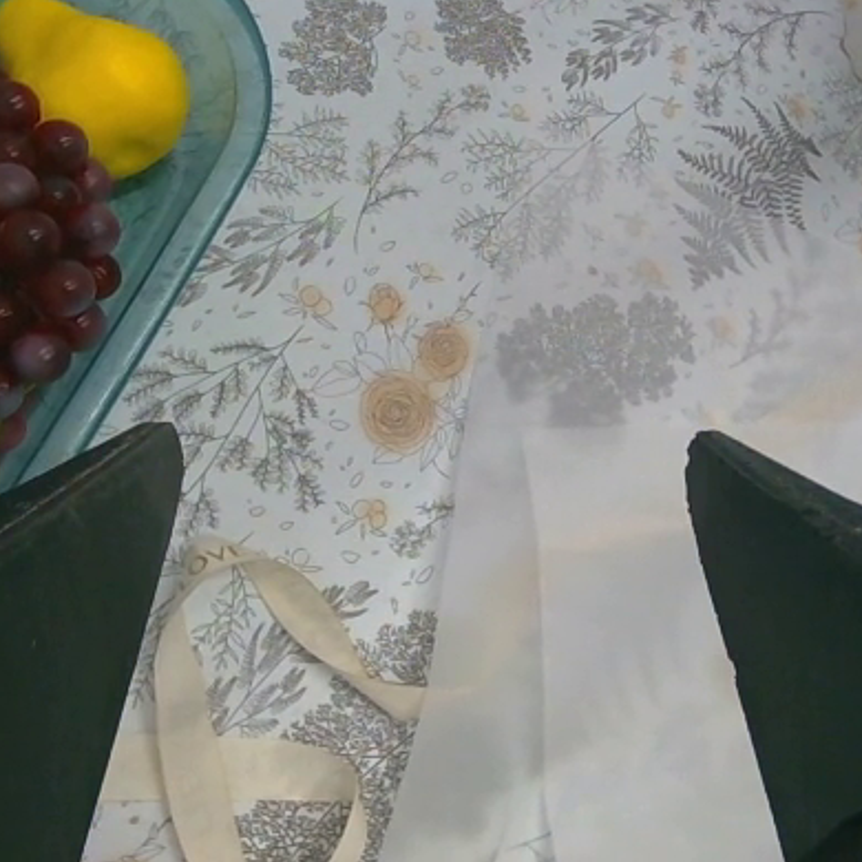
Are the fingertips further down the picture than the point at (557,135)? Yes.
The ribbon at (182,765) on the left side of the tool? Yes.
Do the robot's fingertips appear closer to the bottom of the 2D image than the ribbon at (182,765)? No.
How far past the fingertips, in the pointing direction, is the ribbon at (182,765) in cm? Around 1.2 centimetres.
